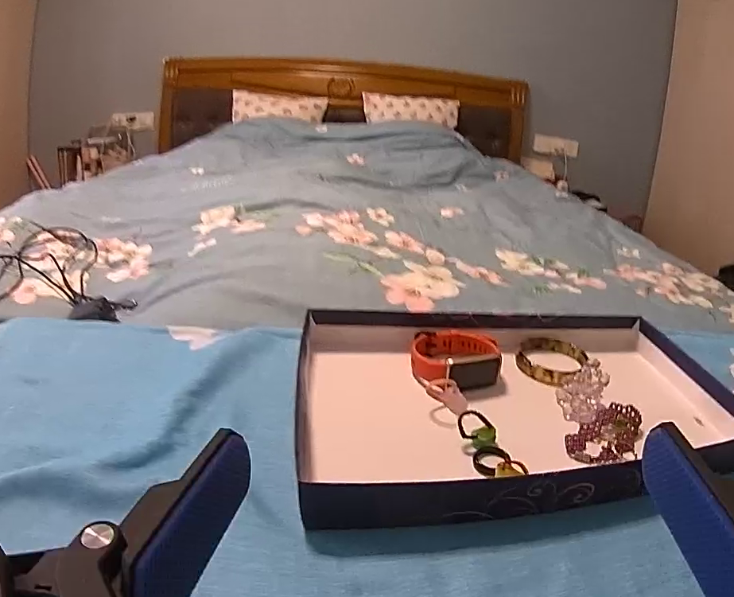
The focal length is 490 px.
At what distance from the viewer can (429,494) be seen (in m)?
0.212

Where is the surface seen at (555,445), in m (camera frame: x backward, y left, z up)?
(-0.278, -0.114, -0.092)

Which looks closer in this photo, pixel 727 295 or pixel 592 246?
pixel 727 295

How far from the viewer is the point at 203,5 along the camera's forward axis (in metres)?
2.025

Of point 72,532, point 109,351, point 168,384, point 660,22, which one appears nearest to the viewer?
point 72,532

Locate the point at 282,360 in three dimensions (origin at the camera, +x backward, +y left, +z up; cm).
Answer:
(-35.6, 6.3, -4.5)

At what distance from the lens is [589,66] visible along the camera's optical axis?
2.164 meters

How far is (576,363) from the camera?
371mm

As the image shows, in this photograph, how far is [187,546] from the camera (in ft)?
0.260

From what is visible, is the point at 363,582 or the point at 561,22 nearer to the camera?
the point at 363,582

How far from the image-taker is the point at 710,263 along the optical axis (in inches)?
75.10

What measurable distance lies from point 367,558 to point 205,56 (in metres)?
2.467

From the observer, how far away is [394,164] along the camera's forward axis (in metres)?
1.755

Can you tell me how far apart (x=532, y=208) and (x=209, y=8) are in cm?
186.5

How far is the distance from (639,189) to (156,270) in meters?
2.605

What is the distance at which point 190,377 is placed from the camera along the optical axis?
314 millimetres

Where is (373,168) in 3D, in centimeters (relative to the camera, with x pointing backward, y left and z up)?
(-169.9, -1.6, 45.9)

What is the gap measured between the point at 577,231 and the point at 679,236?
1.479 m

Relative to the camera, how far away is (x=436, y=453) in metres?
0.272

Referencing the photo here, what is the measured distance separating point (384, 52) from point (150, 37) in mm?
1215

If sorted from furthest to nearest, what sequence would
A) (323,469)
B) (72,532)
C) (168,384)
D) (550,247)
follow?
1. (550,247)
2. (168,384)
3. (323,469)
4. (72,532)

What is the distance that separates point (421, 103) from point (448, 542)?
2067mm

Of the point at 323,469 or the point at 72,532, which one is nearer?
the point at 72,532
